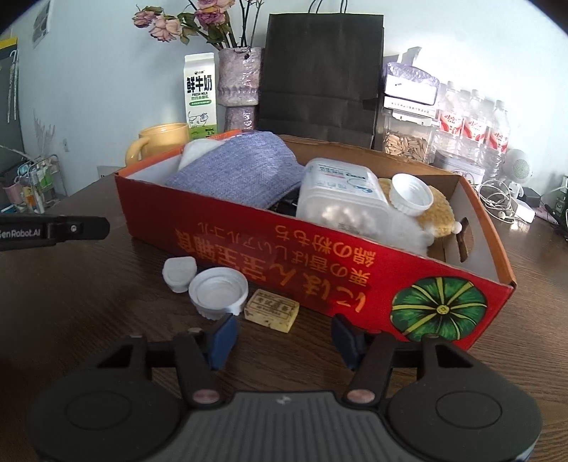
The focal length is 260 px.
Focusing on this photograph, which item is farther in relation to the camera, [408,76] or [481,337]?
[408,76]

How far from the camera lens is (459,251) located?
0.211 metres

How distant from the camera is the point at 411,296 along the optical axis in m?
0.137

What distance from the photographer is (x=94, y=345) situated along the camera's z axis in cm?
14.3

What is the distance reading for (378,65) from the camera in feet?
1.246

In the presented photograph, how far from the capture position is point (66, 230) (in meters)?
0.123

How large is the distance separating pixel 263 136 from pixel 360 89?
0.979ft

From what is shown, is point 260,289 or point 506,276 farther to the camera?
point 260,289

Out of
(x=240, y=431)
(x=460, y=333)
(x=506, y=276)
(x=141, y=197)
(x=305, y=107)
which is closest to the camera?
(x=240, y=431)

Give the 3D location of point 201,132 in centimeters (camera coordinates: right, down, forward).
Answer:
(-19.6, -29.0, 55.0)

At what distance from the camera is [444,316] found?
13.3 centimetres

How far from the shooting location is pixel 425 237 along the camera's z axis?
187mm

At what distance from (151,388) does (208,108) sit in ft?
2.020

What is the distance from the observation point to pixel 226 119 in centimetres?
57.8

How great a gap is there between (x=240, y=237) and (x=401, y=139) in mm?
432

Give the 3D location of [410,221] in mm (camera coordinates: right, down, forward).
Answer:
(103, -29, 198)

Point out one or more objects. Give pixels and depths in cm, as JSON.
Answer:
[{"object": "seed jar", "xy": [405, 142], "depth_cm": 44.4}, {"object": "white tub", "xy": [337, 199], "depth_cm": 15.6}, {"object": "small white cap", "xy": [179, 270], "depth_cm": 19.3}, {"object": "tan block", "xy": [272, 310], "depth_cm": 16.9}, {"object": "wide white cap", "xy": [217, 291], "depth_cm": 17.7}, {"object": "blue-grey pouch", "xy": [245, 171], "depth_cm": 22.3}]

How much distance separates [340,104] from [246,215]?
0.435 meters
